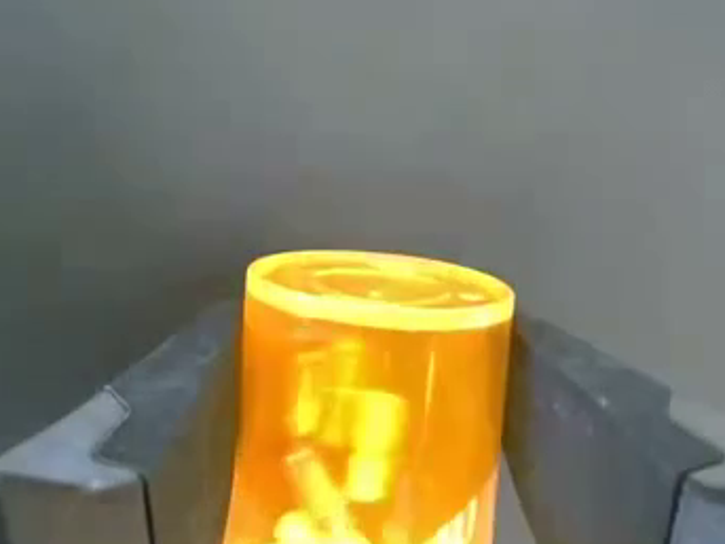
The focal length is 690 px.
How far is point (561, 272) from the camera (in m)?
0.152
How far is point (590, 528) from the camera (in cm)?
7.3
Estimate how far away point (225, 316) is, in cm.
10.0
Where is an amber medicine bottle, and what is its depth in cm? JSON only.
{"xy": [373, 396], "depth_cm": 8.4}
